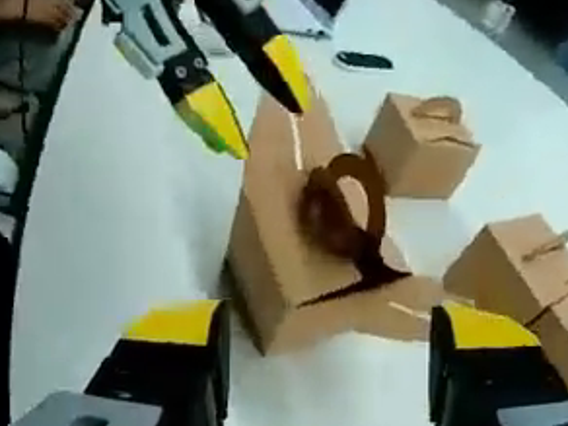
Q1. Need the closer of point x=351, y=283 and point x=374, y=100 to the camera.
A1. point x=351, y=283

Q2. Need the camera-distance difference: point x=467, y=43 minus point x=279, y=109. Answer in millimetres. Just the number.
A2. 730

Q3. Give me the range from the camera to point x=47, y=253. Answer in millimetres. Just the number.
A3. 296

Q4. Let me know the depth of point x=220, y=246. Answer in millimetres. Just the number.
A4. 357

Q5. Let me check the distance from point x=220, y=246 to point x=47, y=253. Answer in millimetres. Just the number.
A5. 150

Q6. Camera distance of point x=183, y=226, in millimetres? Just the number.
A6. 359

